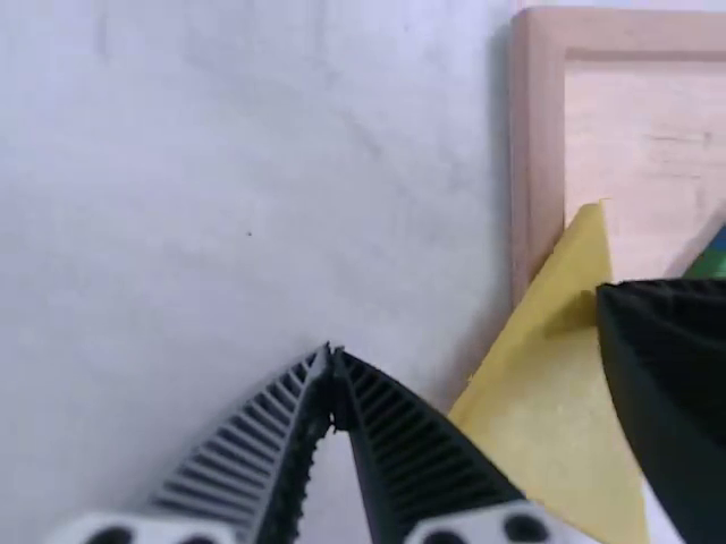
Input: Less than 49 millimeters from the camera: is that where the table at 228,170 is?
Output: no
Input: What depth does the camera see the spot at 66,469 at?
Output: roughly 114 millimeters
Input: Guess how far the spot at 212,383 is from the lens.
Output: roughly 119 millimeters
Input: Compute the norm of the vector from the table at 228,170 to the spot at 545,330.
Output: roughly 85 millimeters
